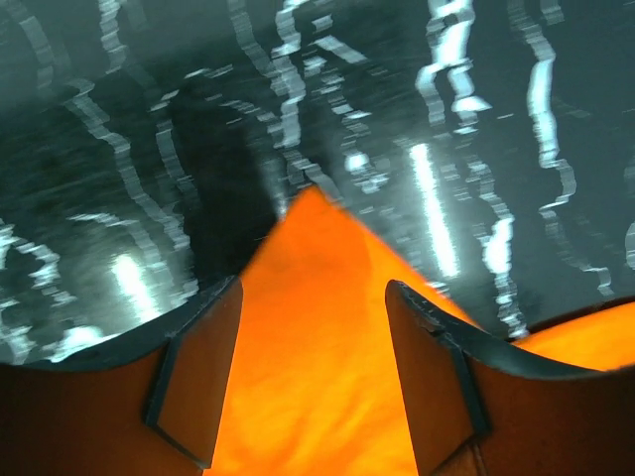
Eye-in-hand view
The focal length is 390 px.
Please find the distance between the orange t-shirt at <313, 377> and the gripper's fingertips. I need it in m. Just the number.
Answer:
0.052
